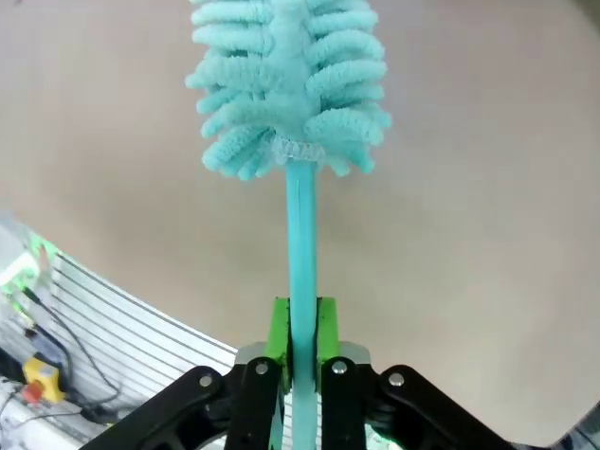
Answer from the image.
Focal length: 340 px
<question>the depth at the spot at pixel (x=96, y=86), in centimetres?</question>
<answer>22.6</answer>
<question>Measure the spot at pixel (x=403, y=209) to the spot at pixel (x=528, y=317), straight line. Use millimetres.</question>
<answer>193</answer>
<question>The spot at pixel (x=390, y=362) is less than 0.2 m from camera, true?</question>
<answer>nope</answer>
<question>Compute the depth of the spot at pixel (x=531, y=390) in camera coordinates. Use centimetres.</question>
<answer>33.1</answer>
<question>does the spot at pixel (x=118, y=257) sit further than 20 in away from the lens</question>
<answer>nope</answer>
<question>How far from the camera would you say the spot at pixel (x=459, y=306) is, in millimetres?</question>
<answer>285</answer>
